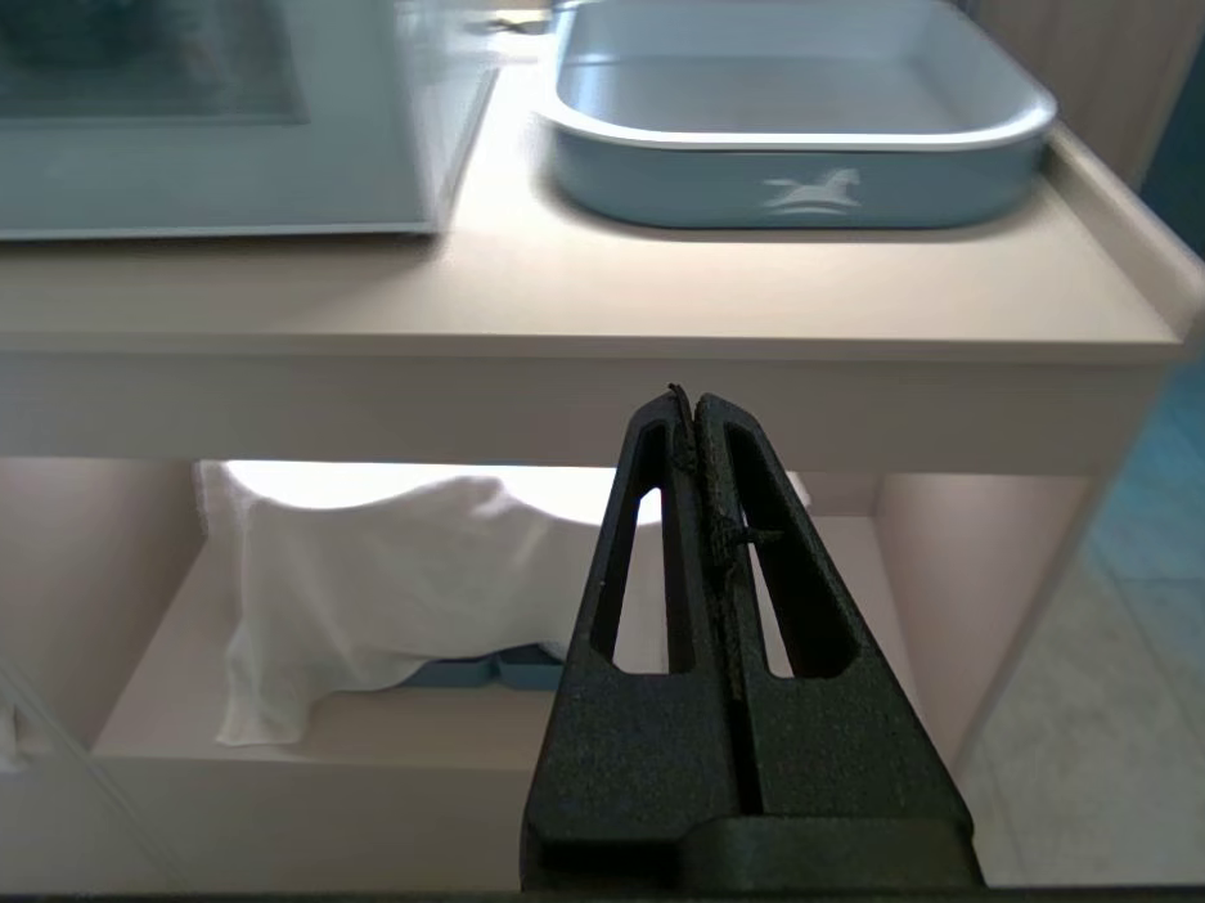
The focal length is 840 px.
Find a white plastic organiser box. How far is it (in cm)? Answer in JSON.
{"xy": [754, 113], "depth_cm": 69.0}
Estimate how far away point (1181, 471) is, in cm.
168.2
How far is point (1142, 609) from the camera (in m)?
1.44
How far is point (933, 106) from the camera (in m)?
0.70
